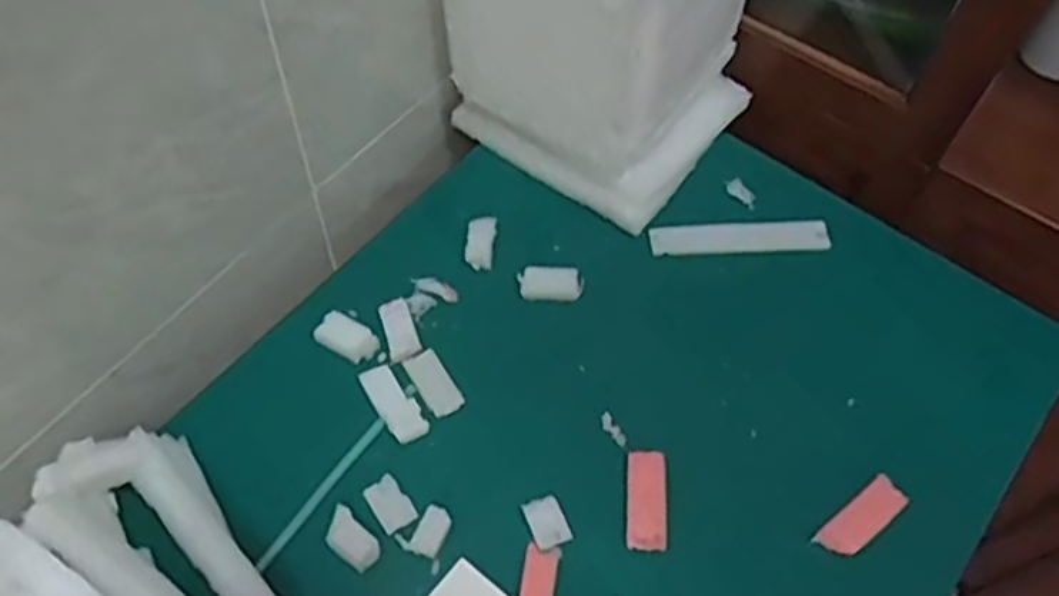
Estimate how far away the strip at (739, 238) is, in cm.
87.1
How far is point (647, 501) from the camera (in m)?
0.730
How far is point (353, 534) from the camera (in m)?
0.698
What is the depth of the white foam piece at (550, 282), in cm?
83.3
